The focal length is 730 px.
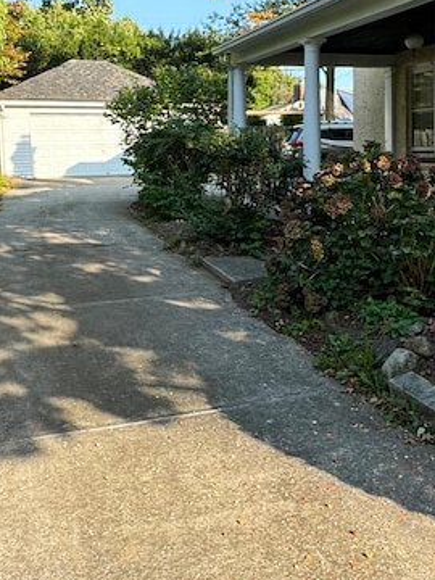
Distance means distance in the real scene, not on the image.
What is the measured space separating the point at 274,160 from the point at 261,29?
3864mm

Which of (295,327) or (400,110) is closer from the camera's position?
(295,327)

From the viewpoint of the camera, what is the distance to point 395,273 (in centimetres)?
557

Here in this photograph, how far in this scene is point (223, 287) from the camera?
7.36 meters

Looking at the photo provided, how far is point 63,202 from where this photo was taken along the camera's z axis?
1524cm

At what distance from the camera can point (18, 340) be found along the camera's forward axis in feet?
19.3

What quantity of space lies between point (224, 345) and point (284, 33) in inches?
289

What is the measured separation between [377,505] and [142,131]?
10612mm

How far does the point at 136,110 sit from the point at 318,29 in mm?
3985

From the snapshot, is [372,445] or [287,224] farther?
[287,224]

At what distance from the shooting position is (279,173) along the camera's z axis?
8845 millimetres

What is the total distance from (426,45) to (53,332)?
8471 mm

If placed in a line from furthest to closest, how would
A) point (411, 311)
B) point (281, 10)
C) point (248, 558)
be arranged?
point (281, 10)
point (411, 311)
point (248, 558)

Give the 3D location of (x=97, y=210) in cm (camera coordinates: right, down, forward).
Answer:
(-214, -150, 1361)

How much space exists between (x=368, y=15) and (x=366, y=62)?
4875 mm

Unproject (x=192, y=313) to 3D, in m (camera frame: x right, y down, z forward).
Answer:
(-0.19, 0.19, 6.46)

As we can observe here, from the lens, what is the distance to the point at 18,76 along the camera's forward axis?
31.0 meters

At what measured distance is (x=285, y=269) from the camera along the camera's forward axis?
6.09 m

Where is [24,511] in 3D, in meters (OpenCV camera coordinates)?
(-0.81, 0.94, 3.36)

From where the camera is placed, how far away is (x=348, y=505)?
3.21 metres

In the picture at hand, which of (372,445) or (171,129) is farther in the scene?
(171,129)

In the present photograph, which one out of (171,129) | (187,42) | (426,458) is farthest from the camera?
(187,42)

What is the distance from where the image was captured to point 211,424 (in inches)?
164
